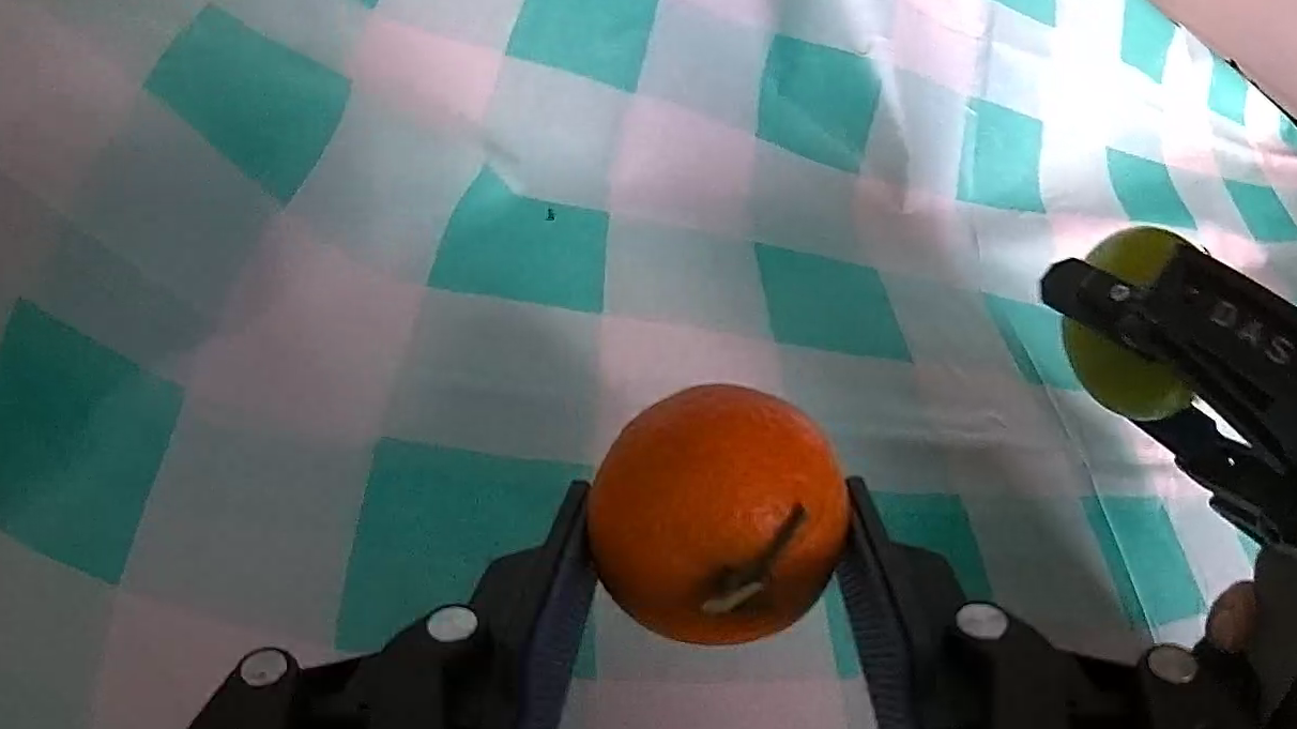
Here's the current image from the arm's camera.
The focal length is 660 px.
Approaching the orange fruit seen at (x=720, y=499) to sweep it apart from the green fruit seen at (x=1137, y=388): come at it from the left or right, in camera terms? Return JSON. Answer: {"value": "right"}
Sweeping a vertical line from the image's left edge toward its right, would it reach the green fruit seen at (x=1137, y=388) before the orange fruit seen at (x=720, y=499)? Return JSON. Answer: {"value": "no"}
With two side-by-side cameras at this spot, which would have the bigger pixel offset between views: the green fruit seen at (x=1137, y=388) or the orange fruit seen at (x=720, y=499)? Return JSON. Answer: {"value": "the orange fruit"}
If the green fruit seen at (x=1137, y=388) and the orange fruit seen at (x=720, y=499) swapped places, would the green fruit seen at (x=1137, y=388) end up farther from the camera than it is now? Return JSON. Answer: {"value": "no"}
